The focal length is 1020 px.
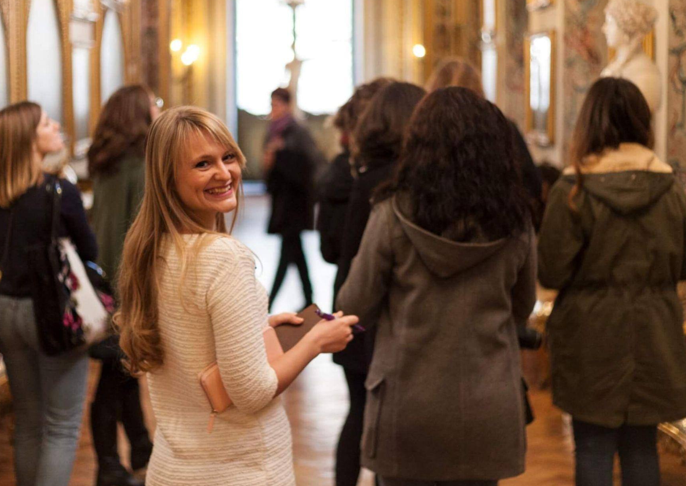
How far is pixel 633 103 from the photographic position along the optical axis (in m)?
3.31

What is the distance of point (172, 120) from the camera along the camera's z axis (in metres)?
2.15

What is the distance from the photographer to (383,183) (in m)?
2.81

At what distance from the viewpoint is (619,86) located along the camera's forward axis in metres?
3.28

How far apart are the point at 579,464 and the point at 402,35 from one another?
17952 mm

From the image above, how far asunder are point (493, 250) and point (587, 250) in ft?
2.41

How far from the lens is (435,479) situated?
2773 millimetres

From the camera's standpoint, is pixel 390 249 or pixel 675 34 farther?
pixel 675 34

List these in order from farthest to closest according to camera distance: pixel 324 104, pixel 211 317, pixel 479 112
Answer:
pixel 324 104, pixel 479 112, pixel 211 317

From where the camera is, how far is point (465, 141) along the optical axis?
266 centimetres

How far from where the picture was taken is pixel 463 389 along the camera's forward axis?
2.77 meters

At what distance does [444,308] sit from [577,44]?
5962 millimetres

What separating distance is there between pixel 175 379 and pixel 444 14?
609 inches

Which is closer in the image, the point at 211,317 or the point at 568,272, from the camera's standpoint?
the point at 211,317

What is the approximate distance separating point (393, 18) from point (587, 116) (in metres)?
18.1

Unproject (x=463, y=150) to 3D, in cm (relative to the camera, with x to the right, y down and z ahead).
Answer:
(31, -24, 266)

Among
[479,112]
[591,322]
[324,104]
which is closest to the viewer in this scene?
[479,112]

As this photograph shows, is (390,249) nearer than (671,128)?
Yes

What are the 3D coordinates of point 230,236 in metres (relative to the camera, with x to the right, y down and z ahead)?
(-0.25, -0.01, 2.22)

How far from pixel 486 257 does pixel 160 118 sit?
101 centimetres

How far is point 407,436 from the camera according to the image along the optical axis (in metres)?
2.79

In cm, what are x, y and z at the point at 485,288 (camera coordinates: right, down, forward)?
(39, 12, 277)

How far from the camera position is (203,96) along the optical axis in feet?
68.3
